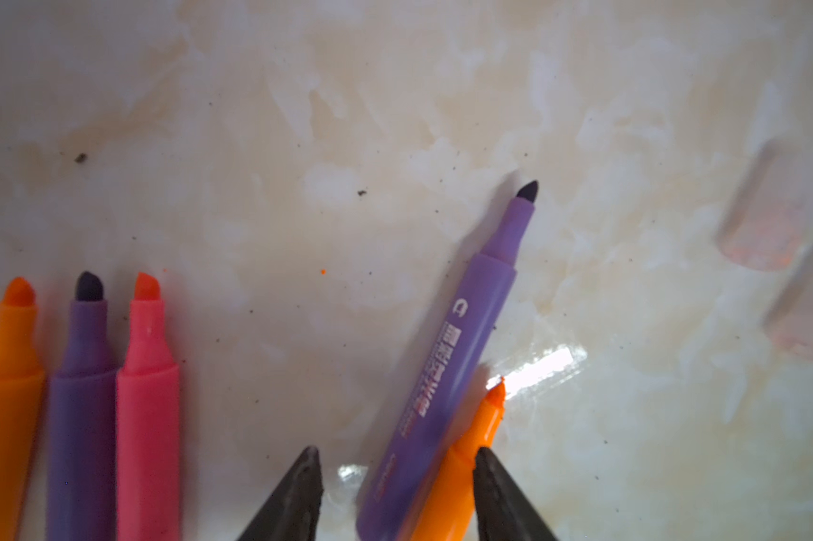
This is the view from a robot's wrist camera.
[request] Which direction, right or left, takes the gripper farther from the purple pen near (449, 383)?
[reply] Left
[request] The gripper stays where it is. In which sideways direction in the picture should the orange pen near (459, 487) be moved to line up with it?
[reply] Left
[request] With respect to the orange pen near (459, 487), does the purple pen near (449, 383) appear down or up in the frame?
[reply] Up
